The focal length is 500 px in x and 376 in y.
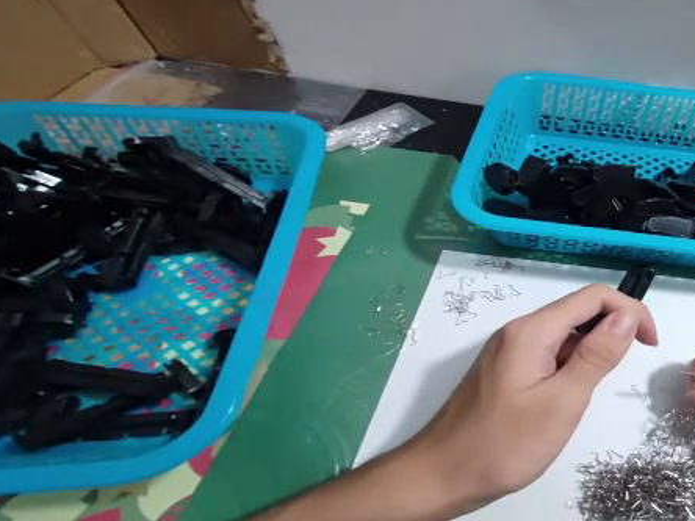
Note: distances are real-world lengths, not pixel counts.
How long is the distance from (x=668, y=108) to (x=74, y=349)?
1.456ft

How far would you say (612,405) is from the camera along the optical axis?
9.96 inches

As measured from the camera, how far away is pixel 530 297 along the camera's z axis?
307mm

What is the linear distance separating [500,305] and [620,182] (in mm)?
127

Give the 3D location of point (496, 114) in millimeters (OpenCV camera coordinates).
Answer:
(100, -140, 349)

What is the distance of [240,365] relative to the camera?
255 mm

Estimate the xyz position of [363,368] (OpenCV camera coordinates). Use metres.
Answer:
(0.010, 0.081, 0.305)

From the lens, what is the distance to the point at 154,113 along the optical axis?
39.6 cm

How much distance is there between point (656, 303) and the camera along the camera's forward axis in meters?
0.283

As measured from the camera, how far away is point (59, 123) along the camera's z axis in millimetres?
408

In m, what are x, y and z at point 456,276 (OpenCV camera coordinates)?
(0.067, 0.014, 0.330)

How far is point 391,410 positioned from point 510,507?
0.288 feet

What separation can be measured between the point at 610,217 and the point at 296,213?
0.595 ft

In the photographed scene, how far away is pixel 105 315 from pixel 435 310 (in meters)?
0.186

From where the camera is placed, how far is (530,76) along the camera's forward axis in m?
0.347

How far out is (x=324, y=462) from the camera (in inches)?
10.91

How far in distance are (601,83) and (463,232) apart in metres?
0.193

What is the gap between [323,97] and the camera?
0.490 metres
